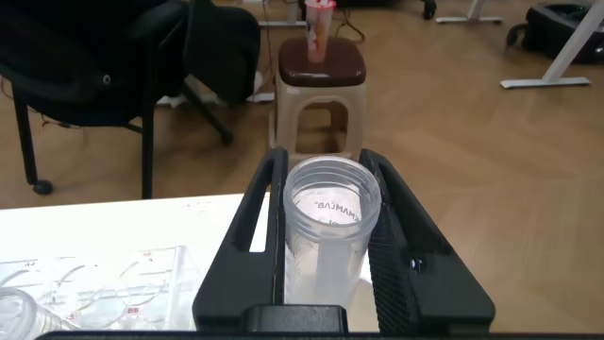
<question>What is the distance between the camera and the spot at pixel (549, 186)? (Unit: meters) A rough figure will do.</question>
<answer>around 1.3 m</answer>
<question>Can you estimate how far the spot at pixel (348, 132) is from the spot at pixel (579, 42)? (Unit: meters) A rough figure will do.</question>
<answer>around 1.4 m</answer>
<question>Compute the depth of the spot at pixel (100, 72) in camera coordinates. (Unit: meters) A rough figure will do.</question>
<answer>around 0.7 m</answer>
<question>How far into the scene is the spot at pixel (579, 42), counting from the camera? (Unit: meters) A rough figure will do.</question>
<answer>around 1.6 m</answer>
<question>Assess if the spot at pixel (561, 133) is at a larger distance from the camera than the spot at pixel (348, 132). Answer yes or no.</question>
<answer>yes</answer>
